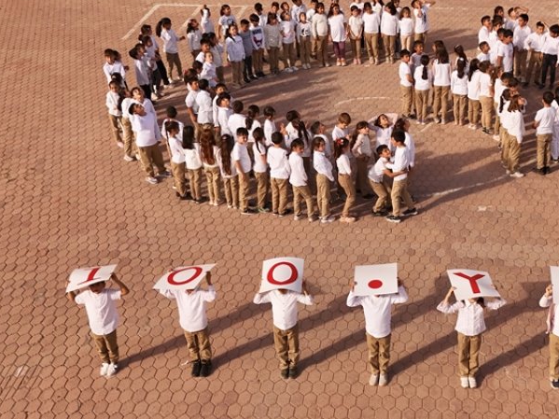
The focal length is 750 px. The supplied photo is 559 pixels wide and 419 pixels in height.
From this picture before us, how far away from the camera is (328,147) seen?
38.1 feet

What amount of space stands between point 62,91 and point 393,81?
7062 mm

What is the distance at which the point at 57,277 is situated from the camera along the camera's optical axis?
11110 millimetres

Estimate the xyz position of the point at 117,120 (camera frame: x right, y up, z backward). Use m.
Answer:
(-2.85, 1.59, -14.03)

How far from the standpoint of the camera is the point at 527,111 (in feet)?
48.4

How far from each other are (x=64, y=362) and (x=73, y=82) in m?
9.14

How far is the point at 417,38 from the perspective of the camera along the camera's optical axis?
671 inches

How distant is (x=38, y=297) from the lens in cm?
1076

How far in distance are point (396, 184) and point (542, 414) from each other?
4.30m

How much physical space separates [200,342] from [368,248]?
317cm

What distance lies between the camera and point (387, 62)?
17301 millimetres

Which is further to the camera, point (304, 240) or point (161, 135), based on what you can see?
point (161, 135)

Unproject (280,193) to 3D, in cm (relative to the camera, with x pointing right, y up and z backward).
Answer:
(3, 24, -1161)

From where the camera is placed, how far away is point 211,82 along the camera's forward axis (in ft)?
48.2

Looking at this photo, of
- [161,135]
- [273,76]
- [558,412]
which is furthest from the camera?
[273,76]

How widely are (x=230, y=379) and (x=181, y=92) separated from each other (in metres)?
8.78

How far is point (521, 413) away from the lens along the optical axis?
8086 mm

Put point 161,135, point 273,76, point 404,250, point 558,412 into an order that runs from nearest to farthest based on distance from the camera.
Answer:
point 558,412
point 404,250
point 161,135
point 273,76

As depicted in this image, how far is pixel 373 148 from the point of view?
11847mm

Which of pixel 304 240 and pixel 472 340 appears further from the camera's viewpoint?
pixel 304 240

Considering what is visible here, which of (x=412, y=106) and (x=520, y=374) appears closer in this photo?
(x=520, y=374)

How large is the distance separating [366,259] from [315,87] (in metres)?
6.53

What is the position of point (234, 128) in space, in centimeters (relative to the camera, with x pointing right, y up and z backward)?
(-70, 131, -1240)
